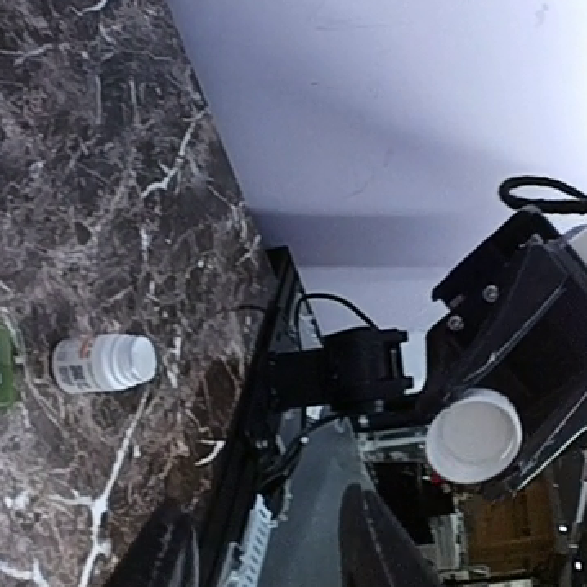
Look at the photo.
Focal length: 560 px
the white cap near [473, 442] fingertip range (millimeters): 90
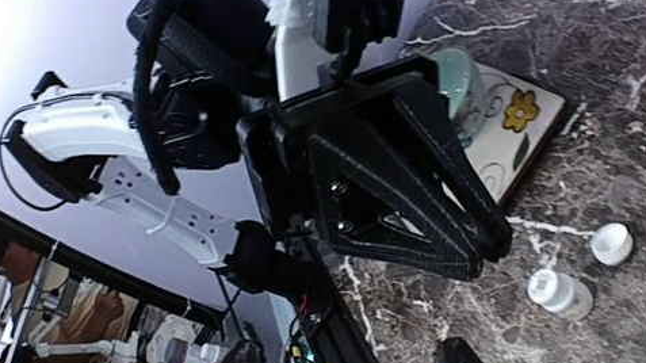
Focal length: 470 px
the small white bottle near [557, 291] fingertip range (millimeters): 242
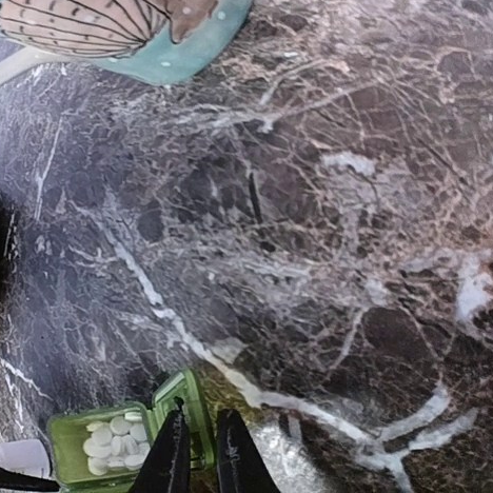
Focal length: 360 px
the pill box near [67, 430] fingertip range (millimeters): 59
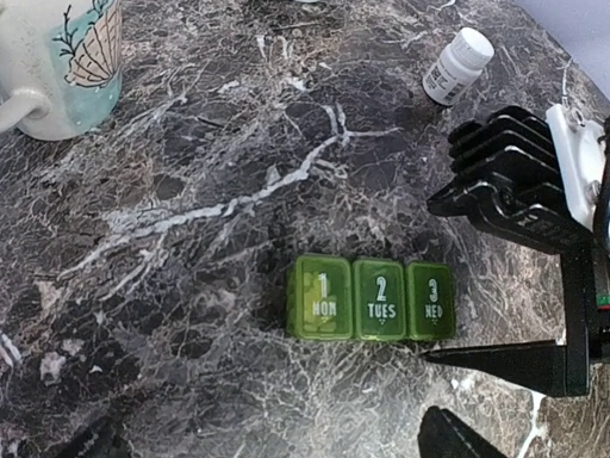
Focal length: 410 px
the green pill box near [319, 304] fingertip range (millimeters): 95
